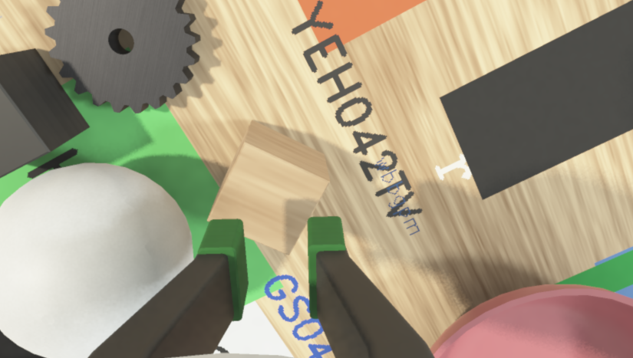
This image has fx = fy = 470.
The gear @ <113, 64> is it farther from camera than the ball @ <81, 256>?
(A) No
(B) Yes
(B) Yes
How far into the scene is the cube @ <271, 187>, counting from the camera?
(A) 5.5 centimetres
(B) 9.3 centimetres
(C) 15.9 centimetres
(C) 15.9 centimetres
Estimate how far from the lens pixel <410, 41> is.
(A) 8.4 centimetres
(B) 17.5 centimetres
(C) 36.5 centimetres
(B) 17.5 centimetres
